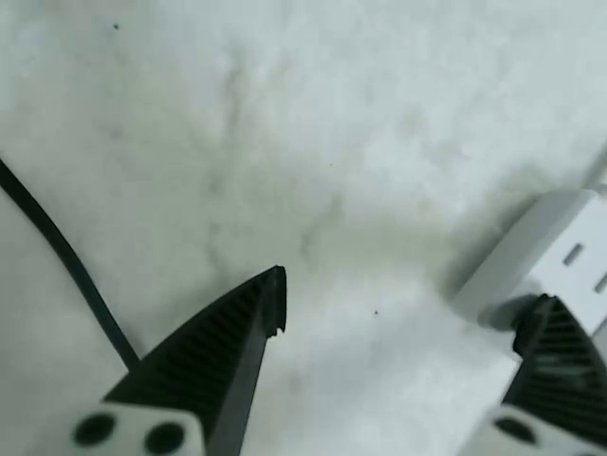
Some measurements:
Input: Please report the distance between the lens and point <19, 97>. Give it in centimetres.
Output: 13.4 centimetres
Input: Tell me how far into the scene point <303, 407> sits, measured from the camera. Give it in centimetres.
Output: 14.2 centimetres
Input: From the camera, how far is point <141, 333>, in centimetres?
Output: 13.9 centimetres
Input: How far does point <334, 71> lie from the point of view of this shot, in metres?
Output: 0.131 metres
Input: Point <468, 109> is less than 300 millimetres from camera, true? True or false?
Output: True
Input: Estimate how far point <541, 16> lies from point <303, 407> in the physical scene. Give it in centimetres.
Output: 14.2 centimetres
